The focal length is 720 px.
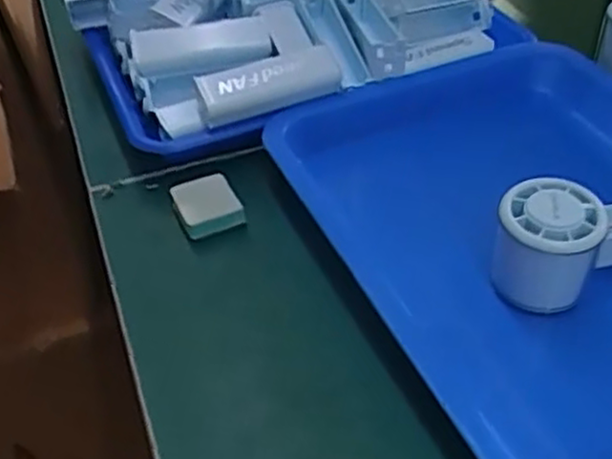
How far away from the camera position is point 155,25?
0.605m

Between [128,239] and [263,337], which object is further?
[128,239]

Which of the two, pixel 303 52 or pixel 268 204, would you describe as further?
pixel 303 52

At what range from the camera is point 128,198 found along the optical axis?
528 mm

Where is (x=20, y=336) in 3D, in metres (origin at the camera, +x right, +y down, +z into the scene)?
(-0.322, 0.121, 0.850)

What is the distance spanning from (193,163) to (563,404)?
0.304 meters

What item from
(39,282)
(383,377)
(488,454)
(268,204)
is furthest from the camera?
(39,282)

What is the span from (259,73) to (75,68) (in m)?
0.237

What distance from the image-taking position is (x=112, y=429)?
2.869 ft

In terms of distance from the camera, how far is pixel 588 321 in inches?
16.13

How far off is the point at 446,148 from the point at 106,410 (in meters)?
0.542

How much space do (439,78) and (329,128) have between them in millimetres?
98

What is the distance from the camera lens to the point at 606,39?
605 mm

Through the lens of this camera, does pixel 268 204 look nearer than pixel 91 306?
Yes

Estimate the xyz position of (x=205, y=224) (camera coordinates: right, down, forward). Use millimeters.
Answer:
(-65, -3, 478)

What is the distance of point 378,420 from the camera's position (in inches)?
14.20

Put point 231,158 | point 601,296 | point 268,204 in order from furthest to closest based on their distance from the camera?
point 231,158 → point 268,204 → point 601,296

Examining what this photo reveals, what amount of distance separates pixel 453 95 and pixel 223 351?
274 mm

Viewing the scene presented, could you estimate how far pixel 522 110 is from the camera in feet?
1.847

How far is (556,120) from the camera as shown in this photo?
1.815ft

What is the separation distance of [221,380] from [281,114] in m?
0.221

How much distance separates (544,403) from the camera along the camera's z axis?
425mm

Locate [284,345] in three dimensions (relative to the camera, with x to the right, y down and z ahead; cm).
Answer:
(-1.2, 6.5, 40.7)
